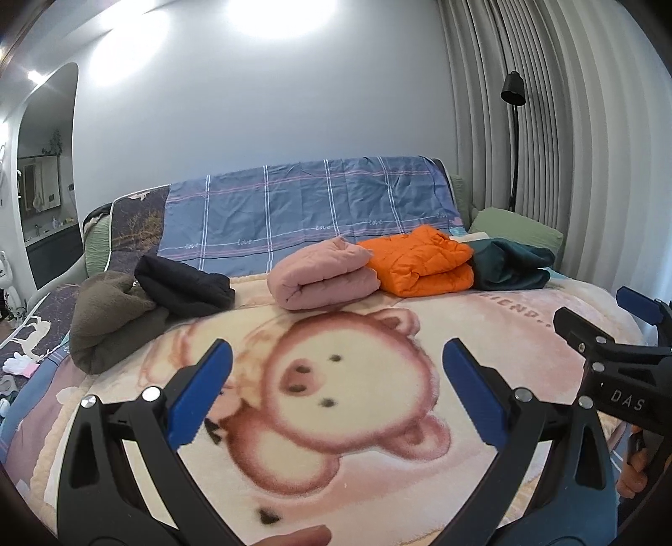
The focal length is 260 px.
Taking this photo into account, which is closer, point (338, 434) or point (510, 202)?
point (338, 434)

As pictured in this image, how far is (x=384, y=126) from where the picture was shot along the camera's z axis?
1.39 m

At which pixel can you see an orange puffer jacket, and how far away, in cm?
(420, 261), 52.9 cm

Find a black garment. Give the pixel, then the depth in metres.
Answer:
(181, 286), 0.506 metres

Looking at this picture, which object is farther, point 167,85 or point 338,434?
point 167,85

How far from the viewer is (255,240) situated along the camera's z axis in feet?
3.67

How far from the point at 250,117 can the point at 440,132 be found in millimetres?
1208

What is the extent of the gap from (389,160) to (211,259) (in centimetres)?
103.3

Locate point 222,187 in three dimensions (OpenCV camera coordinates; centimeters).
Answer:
(-56.6, -40.3, 116.1)

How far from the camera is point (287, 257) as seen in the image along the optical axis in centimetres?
58.2

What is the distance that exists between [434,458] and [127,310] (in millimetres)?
572

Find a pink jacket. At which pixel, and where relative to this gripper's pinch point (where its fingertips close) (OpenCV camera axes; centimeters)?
(326,275), offset (-2.0, -2.0, 38.6)

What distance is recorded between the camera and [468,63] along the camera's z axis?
1112 mm

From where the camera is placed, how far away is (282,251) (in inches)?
43.16

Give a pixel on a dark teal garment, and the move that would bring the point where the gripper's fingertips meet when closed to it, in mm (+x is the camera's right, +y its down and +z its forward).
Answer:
(510, 265), offset (426, -43, 399)

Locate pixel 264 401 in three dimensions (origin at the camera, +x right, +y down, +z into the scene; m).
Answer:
(-0.098, 0.181, 0.310)

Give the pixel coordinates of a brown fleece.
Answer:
(111, 315)

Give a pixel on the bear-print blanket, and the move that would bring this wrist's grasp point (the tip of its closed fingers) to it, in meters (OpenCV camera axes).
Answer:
(357, 403), offset (0.028, 0.140, 0.172)

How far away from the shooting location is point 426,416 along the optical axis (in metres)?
0.27

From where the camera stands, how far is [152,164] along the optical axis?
3.767 feet

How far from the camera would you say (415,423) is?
0.865 ft

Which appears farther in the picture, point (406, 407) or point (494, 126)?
point (494, 126)

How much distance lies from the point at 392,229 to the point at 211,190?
3.008ft
